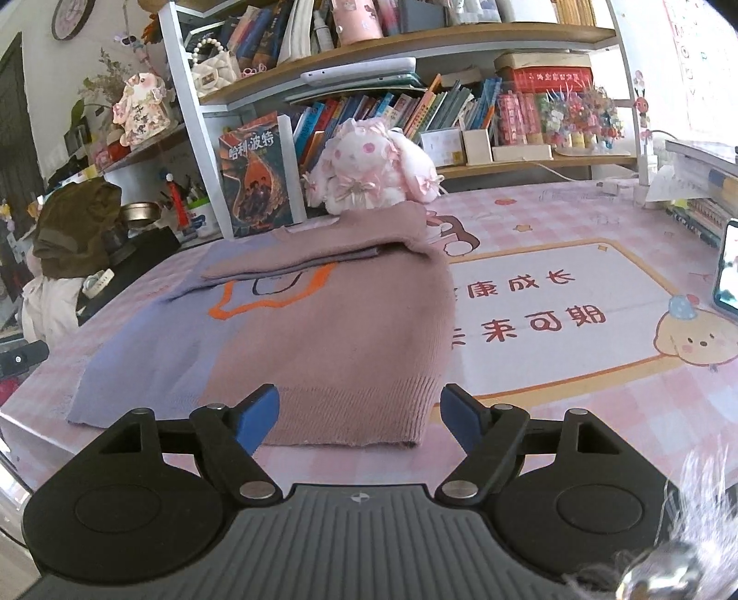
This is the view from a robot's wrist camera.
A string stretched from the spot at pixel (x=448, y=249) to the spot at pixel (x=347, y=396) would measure 241mm.
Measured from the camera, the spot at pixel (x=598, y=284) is 247mm away.
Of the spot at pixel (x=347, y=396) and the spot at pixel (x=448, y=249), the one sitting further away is the spot at pixel (x=448, y=249).
